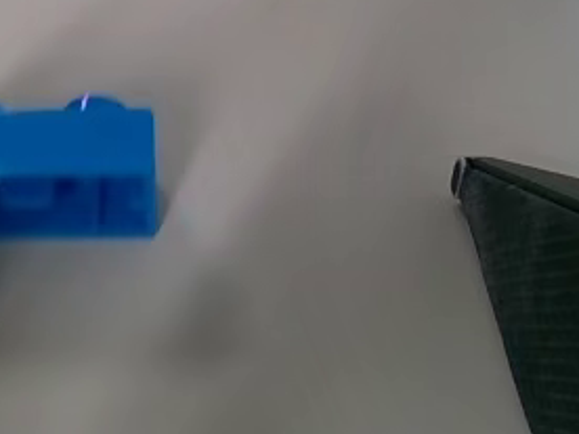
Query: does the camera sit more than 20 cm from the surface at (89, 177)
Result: No.
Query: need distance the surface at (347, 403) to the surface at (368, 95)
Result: ~4.5 cm.
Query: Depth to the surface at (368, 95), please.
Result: ~12.2 cm.
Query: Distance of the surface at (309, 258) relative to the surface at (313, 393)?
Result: ~1.7 cm.
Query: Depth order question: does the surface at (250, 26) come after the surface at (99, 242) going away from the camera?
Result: Yes.
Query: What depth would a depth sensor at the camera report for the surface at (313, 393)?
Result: ~9.8 cm.
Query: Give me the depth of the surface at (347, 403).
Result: ~9.8 cm.
